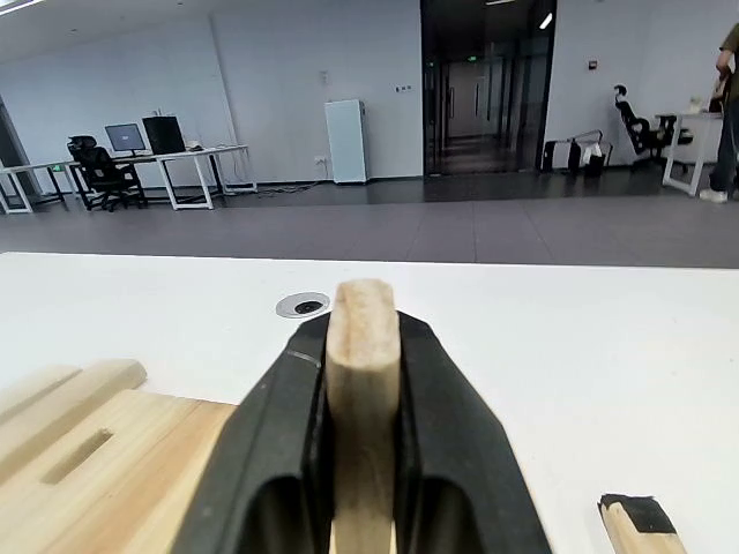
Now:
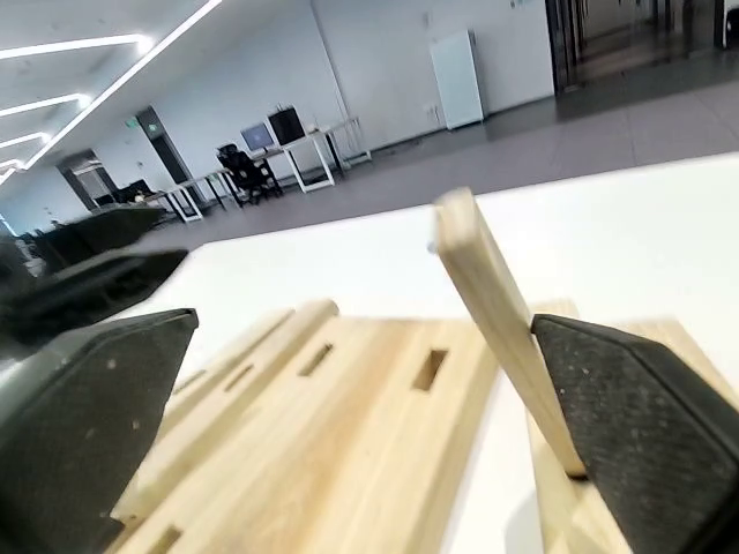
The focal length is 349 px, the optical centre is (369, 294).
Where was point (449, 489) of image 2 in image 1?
out of view
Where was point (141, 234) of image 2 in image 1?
out of view
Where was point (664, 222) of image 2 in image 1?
[478, 312]
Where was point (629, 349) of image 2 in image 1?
on the gripper
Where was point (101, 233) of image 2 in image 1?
out of view
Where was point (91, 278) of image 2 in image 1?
out of view
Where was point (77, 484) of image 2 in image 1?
on the gripper
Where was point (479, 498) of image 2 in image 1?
out of view
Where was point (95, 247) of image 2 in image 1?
out of view
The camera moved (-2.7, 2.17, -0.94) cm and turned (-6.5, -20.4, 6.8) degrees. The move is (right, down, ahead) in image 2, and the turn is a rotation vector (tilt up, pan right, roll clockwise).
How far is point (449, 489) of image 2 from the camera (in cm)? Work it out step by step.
In image 1: out of view, so can't triangulate
Estimated depth: about 15.3 cm
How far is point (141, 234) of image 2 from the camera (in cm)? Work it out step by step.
In image 1: out of view, so can't triangulate
Estimated depth: about 26.1 cm
